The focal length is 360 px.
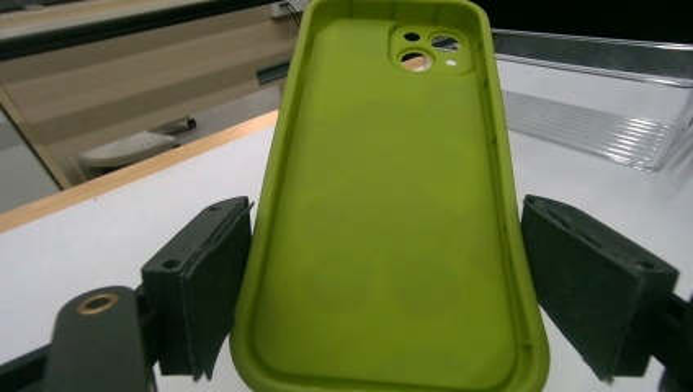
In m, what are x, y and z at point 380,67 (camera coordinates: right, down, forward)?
(0.013, -0.050, 0.138)

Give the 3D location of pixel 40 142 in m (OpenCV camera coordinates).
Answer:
(-0.981, -0.170, 1.124)

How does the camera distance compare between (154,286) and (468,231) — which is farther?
(468,231)

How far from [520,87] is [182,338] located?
1.571ft

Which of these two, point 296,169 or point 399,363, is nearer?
point 399,363

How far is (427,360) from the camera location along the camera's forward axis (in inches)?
3.22

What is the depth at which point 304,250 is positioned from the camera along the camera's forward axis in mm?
93

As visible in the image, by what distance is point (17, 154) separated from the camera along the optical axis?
1088 mm

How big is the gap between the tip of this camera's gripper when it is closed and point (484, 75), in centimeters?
6.3

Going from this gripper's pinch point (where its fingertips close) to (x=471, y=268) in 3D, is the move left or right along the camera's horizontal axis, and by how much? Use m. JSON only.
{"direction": "right", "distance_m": 0.022}

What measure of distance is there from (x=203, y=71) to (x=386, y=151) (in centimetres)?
143.0

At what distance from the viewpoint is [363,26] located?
156 mm

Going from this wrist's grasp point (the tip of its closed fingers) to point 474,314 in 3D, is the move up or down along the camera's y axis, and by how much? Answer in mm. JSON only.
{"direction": "down", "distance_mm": 21}

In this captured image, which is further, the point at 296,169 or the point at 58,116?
the point at 58,116

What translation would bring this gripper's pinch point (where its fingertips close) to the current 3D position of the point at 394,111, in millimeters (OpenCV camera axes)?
(7, -36, 8)

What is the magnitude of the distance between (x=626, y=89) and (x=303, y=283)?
1.327 feet

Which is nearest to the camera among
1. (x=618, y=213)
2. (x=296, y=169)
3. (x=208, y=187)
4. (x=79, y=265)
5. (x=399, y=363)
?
(x=399, y=363)

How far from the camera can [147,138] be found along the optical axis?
5.647ft

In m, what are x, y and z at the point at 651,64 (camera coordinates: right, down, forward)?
(0.274, -0.119, 0.317)

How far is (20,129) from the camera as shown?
1078 millimetres

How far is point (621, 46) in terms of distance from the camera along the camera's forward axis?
32.9 centimetres

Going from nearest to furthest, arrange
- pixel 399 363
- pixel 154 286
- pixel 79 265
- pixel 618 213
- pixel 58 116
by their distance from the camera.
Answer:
1. pixel 154 286
2. pixel 399 363
3. pixel 618 213
4. pixel 79 265
5. pixel 58 116

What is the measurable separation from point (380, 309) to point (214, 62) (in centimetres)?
147.6

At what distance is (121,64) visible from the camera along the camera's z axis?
3.866 feet

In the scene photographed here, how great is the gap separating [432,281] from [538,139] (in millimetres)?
318

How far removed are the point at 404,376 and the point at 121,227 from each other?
315mm

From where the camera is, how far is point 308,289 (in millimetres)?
88
